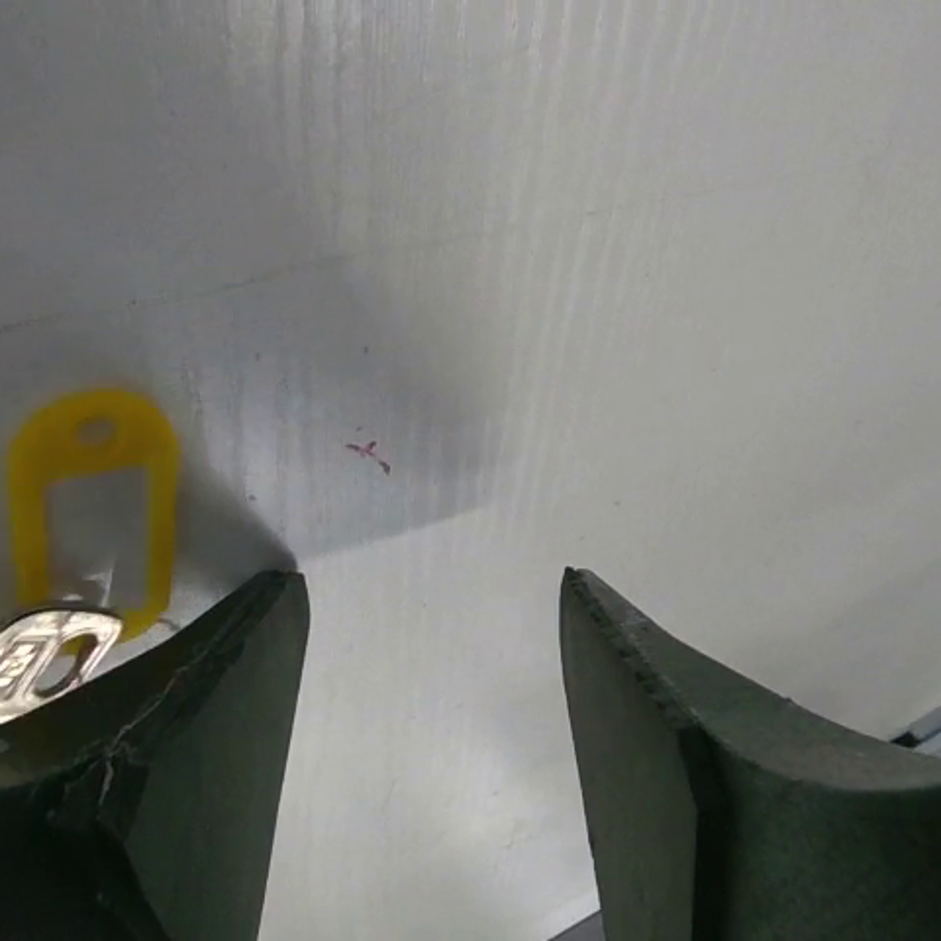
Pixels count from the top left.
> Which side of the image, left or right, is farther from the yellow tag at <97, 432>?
right
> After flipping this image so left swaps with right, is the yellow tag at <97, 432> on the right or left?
right
